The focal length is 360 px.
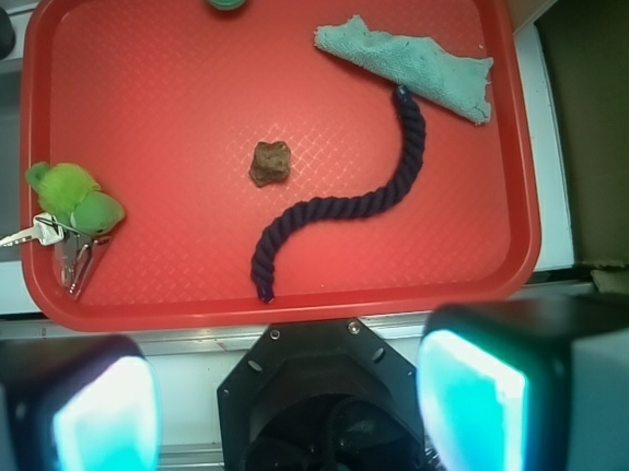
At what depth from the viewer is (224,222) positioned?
293 mm

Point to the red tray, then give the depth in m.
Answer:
(512,127), 0.298 m

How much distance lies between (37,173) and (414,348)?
1.077ft

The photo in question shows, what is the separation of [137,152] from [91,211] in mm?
62

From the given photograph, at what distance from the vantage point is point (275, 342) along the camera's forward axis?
274mm

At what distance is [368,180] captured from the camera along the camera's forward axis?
30.3cm

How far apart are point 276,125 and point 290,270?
12.2 cm

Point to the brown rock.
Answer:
(271, 163)

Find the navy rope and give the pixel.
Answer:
(380, 198)

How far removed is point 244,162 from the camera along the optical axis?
29.7cm

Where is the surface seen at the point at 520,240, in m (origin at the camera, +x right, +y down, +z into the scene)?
(0.168, 0.005, 0.298)

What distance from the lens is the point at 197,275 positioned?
0.943 ft

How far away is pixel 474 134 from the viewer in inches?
12.16

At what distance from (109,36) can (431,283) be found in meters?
0.346

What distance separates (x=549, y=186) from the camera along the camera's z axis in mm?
318

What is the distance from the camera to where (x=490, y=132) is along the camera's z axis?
0.310 meters

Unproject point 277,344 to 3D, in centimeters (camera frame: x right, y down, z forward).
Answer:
(-2.8, 8.3, 27.4)
